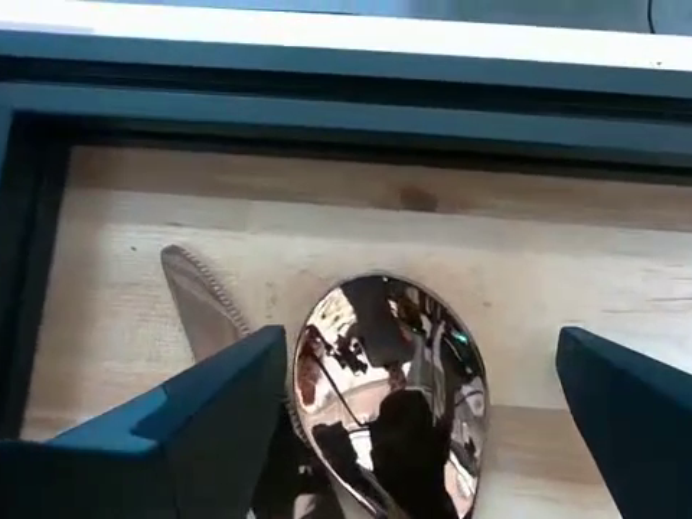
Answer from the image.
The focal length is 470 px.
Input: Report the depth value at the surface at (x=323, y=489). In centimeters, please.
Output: around 10.9 cm
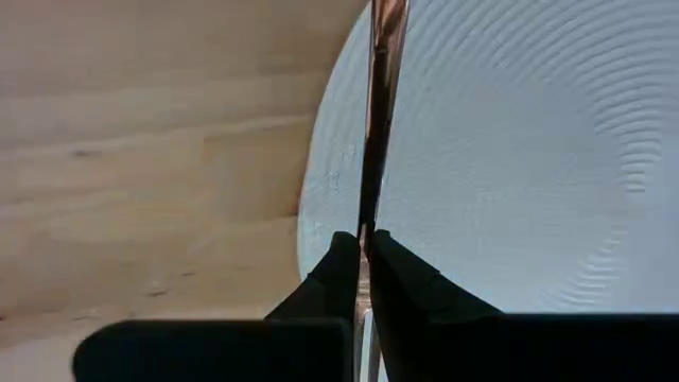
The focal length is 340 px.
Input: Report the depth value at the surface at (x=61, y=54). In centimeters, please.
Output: around 14.3 cm
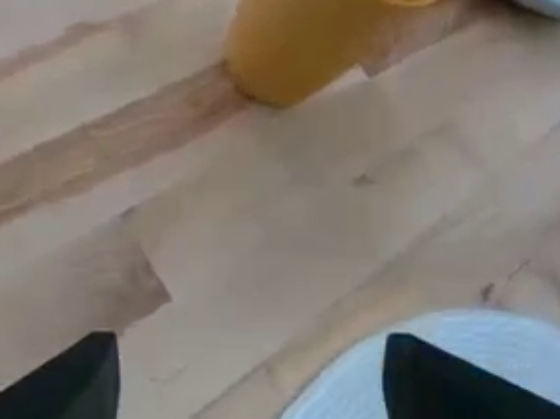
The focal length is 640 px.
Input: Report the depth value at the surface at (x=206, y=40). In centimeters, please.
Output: around 35.3 cm
